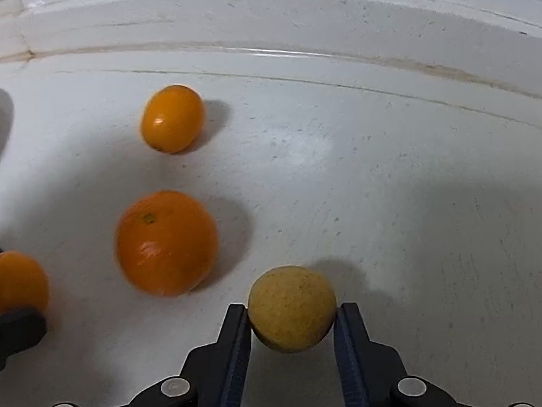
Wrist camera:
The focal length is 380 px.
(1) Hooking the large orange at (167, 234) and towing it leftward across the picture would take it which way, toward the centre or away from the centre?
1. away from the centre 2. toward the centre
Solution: 1. away from the centre
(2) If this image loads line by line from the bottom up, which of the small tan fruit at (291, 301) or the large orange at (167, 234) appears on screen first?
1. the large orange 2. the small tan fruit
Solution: 2. the small tan fruit
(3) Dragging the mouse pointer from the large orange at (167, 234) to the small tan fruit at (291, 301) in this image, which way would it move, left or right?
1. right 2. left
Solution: 1. right
